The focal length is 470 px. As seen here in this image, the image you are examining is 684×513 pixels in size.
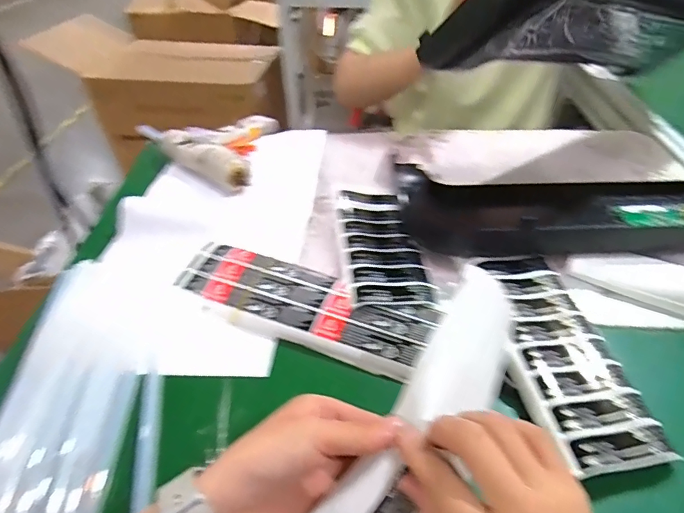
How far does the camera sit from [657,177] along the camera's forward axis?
0.62 m

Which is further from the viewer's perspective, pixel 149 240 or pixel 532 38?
pixel 149 240

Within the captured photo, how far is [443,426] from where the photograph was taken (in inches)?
9.55

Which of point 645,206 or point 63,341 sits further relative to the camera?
point 645,206

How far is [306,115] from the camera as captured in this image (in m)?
2.47

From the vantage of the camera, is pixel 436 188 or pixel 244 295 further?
pixel 436 188

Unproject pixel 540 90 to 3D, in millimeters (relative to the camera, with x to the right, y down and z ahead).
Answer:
(390, -327, 892)

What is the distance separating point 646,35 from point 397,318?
512 millimetres

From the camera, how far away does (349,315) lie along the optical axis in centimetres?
43.9

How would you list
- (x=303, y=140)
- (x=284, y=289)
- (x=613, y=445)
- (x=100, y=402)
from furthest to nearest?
(x=303, y=140), (x=284, y=289), (x=100, y=402), (x=613, y=445)

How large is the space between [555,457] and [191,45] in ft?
9.04

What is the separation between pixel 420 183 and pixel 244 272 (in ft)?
0.86

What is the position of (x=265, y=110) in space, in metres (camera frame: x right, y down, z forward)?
(-0.305, -0.592, 1.943)

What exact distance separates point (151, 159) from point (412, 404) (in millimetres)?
570

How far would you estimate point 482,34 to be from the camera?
0.47 m

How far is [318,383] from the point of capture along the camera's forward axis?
0.41 meters

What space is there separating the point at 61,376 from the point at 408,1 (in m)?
0.75

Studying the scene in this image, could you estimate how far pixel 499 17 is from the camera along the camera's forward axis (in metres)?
0.45

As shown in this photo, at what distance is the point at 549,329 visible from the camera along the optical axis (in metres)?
0.41

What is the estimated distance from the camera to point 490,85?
2.966 feet

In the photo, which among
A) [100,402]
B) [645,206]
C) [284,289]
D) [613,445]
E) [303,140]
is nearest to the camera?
[613,445]

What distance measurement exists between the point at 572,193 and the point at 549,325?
0.861 ft

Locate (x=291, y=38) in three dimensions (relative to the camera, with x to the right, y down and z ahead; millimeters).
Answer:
(-187, -822, 1799)
